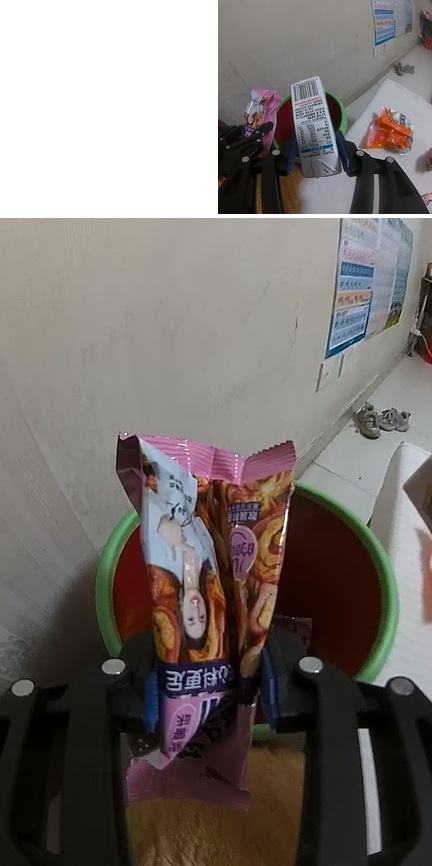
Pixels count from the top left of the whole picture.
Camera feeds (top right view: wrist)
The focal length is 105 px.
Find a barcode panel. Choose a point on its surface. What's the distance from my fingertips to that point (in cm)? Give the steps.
Where the fingertips would meet: pixel (318, 136), depth: about 12.9 cm
Barcode panel: pixel (306, 90), depth: about 11.4 cm
Ahead = object depth - fingertip depth = 11.4 - 12.9 = -1.5 cm
Right of the fingertips: about -1.4 cm
Down from the fingertips: about -5.5 cm
Straight-line distance = sqrt(ahead^2 + right^2 + down^2) = sqrt((-1.5)^2 + (-1.4)^2 + (-5.5)^2) = 5.9 cm
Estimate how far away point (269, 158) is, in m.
0.07
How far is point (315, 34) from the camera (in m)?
0.35
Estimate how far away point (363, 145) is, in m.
0.23
